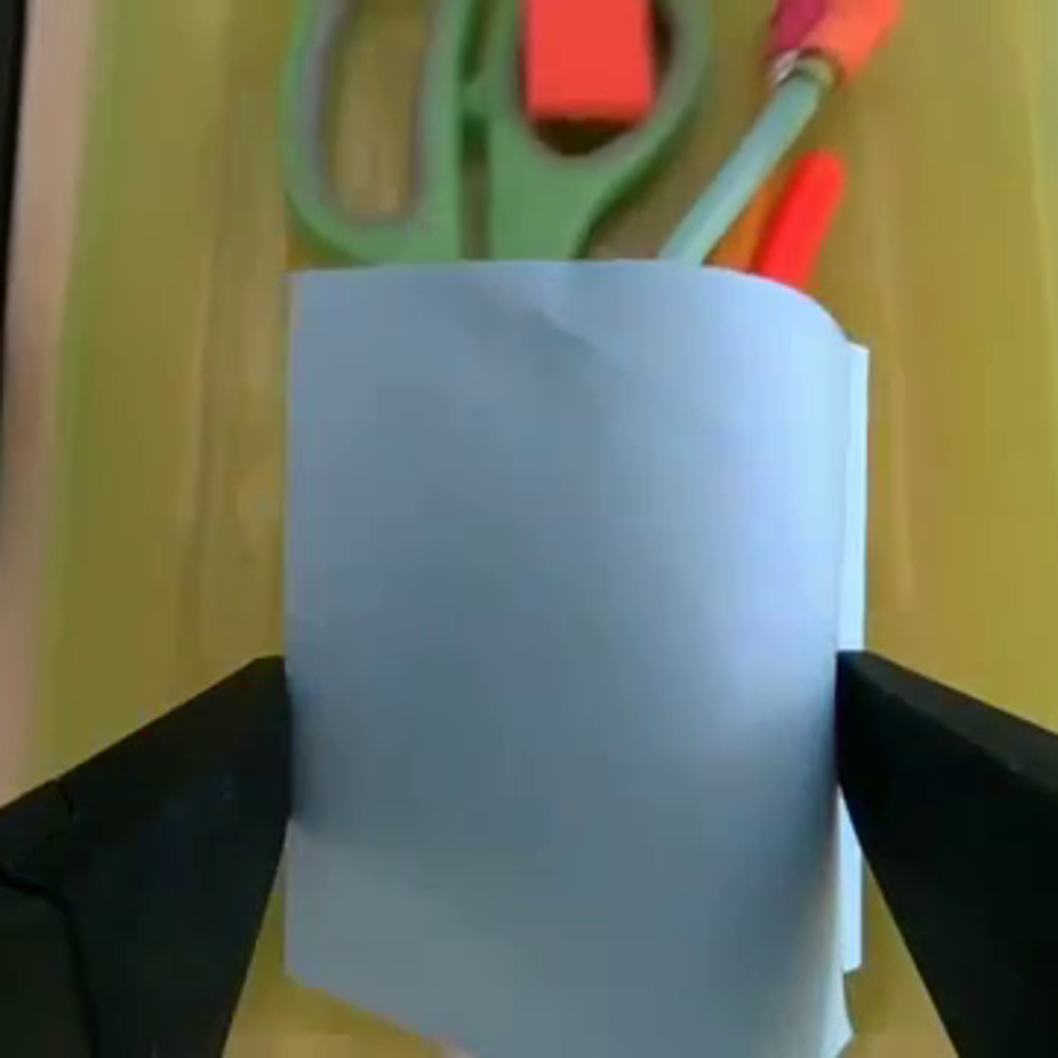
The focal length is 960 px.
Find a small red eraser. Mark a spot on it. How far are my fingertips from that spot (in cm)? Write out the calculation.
Where the fingertips would meet: pixel (581, 696), depth ≈ 10.9 cm
Small red eraser: pixel (589, 45), depth ≈ 16.0 cm
Forward = object depth - fingertip depth = 16.0 - 10.9 = 5.1 cm
Right of the fingertips ≈ 0.6 cm
Down from the fingertips ≈ -10.1 cm
Total distance = √(forward² + right² + down²) = √(5.1² + 0.6² + (-10.1)²) = 11.3 cm
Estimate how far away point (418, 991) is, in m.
0.095
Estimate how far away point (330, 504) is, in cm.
9.6
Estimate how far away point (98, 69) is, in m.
0.180
